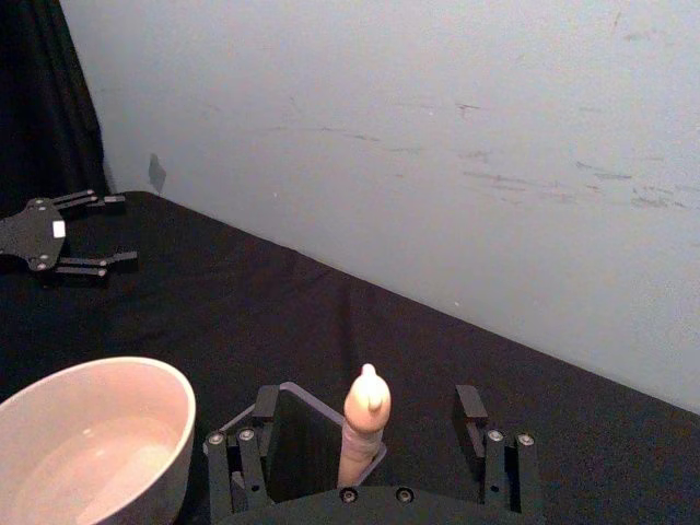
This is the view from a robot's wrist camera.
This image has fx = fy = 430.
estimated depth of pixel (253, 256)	59.5 centimeters
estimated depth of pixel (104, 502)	27.8 centimeters
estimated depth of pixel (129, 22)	66.8 centimeters
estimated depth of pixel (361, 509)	9.5 centimeters
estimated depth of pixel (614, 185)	33.1 centimeters
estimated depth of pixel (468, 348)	42.1 centimeters
